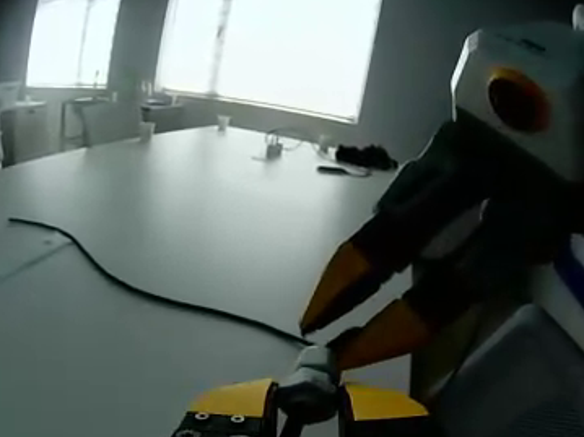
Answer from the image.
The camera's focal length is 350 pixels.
- Which sits in front relative to the camera, the point at (522,332) or the point at (265,127)?
A. the point at (265,127)
B. the point at (522,332)
- B
- How far do you reckon the point at (522,332) is from the point at (265,127)?
A. 4287 mm
B. 2510 mm
- B
- Where along the depth axis is the point at (96,155), counting from the camera?
A. 1067 mm
B. 1700 mm
- A
- Find the distance between the point at (171,285) and the camera.
A. 1601 mm
B. 470 mm
C. 868 mm
D. 255 mm
- B
- Let me know the depth of the point at (309,114).
A. 555 mm
B. 2447 mm
C. 1166 mm
- B
- What is the depth value of the point at (132,189)?
A. 1775 mm
B. 809 mm
- B
- Distance of the point at (145,30) from the lens?
A. 2765 mm
B. 10686 mm
C. 4340 mm
D. 6810 mm
- A
